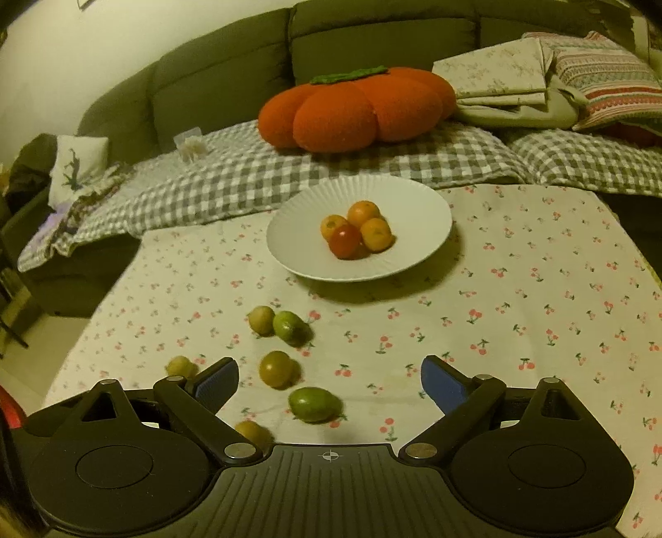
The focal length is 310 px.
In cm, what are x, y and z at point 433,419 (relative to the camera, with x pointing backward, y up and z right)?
(-19.7, -9.5, 7.3)

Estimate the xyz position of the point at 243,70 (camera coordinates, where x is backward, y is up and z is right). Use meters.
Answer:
(-0.792, 0.697, -0.286)

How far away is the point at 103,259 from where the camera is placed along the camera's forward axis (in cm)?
62.7

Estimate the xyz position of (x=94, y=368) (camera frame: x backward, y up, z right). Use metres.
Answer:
(-0.309, -0.109, -0.314)

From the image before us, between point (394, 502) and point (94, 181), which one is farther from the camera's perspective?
point (94, 181)

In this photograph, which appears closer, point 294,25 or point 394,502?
point 394,502

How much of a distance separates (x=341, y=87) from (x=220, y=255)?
1.044 ft

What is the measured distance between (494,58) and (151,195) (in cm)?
79.9

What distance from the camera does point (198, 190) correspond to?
0.499 m

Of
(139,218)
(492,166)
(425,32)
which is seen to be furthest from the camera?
(425,32)

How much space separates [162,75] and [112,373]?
3.771 ft

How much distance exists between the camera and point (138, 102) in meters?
0.891

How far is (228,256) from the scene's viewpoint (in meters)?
0.416

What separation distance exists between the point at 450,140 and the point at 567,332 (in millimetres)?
363

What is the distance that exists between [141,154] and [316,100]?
0.947 m

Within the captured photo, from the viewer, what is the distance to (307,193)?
0.404 metres

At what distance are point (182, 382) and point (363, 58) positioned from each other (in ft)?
3.114

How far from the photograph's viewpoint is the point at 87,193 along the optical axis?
2.490 ft

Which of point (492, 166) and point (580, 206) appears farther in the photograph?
point (492, 166)

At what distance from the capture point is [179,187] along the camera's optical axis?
517mm

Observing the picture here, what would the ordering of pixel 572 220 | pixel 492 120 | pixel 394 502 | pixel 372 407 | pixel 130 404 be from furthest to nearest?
1. pixel 492 120
2. pixel 572 220
3. pixel 372 407
4. pixel 130 404
5. pixel 394 502

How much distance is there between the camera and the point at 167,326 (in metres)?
0.336

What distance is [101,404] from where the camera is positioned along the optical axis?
0.066 m
